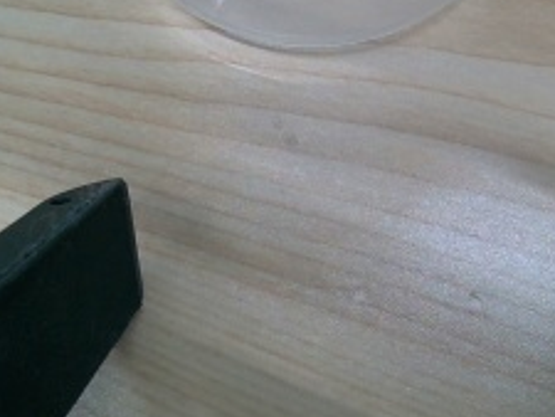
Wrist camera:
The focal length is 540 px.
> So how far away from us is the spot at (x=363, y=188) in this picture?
roughly 10.4 centimeters
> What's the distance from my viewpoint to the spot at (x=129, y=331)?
roughly 10.0 centimeters
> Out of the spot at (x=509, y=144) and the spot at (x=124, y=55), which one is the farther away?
the spot at (x=124, y=55)
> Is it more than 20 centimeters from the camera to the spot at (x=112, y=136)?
no
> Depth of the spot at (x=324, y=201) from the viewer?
roughly 10.4 centimeters
